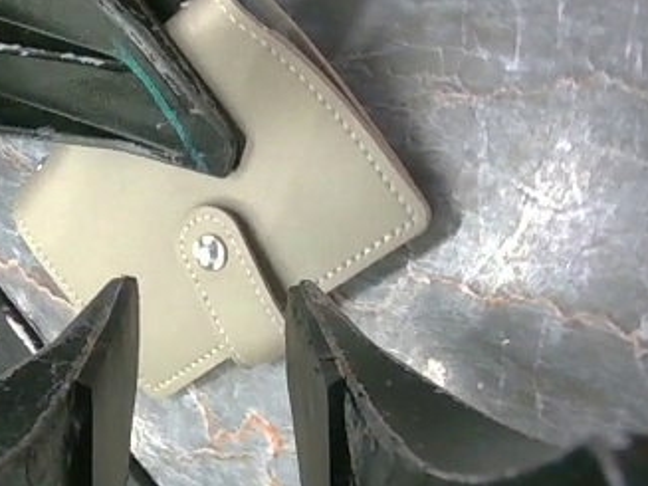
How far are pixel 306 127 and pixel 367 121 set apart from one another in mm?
15

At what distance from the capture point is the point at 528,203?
0.596 feet

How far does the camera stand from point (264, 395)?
0.707 feet

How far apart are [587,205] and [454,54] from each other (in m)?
0.049

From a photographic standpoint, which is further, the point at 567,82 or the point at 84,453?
the point at 567,82

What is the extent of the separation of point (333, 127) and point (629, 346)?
3.03 inches

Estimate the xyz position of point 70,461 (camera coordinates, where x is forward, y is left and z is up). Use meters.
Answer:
(0.079, 0.026, -0.023)

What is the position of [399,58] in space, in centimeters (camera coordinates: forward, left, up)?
(20.1, -1.9, 4.7)

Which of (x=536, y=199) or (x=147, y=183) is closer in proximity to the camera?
(x=536, y=199)

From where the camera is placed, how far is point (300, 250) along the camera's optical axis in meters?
0.193

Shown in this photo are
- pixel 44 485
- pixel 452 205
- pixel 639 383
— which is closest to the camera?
pixel 44 485

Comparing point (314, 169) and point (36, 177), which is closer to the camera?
point (314, 169)

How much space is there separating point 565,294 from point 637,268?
0.015 metres

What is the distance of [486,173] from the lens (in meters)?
0.187

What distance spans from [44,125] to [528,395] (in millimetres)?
130

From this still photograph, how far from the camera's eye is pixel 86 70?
0.592ft

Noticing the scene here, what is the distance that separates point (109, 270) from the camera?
0.215 metres

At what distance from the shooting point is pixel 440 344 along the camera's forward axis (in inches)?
7.48

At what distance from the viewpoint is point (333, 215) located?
18.7cm

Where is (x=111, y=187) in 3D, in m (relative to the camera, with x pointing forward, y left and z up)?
(0.206, 0.058, 0.015)

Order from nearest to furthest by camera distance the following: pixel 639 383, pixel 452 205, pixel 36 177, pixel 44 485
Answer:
pixel 44 485 → pixel 639 383 → pixel 452 205 → pixel 36 177

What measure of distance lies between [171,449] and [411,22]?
140 mm

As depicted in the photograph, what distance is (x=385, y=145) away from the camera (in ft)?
0.604
